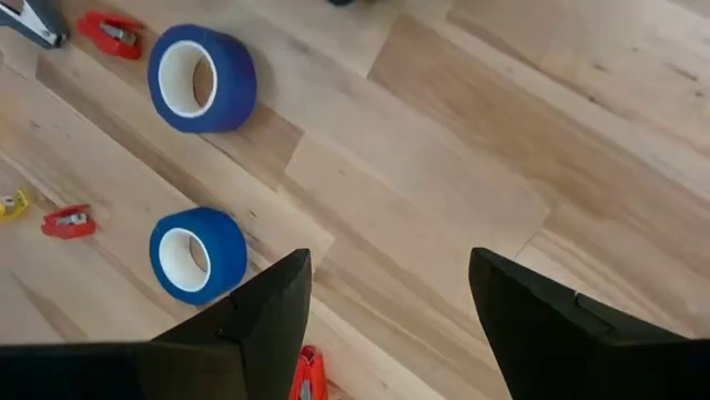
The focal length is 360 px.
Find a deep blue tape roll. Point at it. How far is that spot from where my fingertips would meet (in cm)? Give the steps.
Where the fingertips would meet: at (396, 262), depth ≈ 10.9 cm
Deep blue tape roll: at (189, 43), depth ≈ 19.9 cm
Ahead = object depth - fingertip depth = 19.9 - 10.9 = 9.0 cm
Right of the fingertips ≈ -10.7 cm
Down from the fingertips ≈ -10.6 cm
Straight-line distance = √(ahead² + right² + down²) = √(9.0² + (-10.7)² + (-10.6)²) = 17.5 cm
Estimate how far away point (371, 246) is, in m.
0.211
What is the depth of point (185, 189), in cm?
25.2
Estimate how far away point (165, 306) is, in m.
0.279
